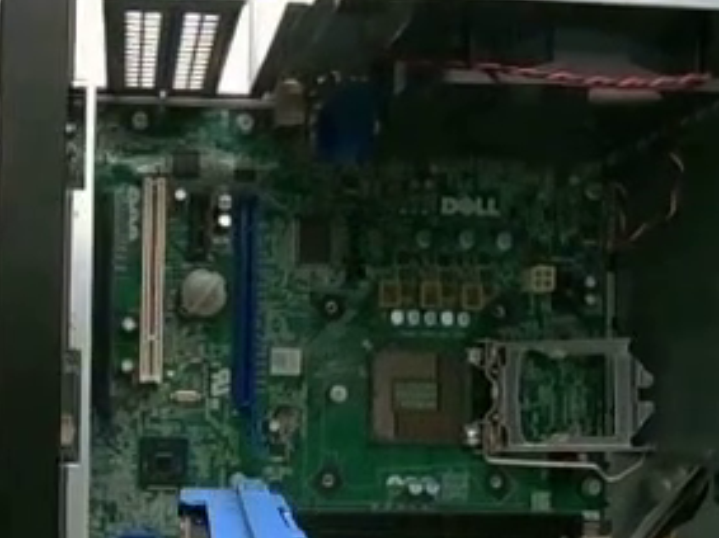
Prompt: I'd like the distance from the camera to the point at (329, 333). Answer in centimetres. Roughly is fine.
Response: 44 centimetres.

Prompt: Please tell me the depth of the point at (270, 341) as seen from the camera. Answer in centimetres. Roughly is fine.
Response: 43 centimetres.

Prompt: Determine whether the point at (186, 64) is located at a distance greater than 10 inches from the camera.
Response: Yes.

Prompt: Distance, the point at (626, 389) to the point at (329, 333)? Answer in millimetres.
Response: 127 millimetres.

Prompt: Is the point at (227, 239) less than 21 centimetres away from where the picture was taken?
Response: No.

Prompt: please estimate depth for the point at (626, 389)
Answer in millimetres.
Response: 442 millimetres.

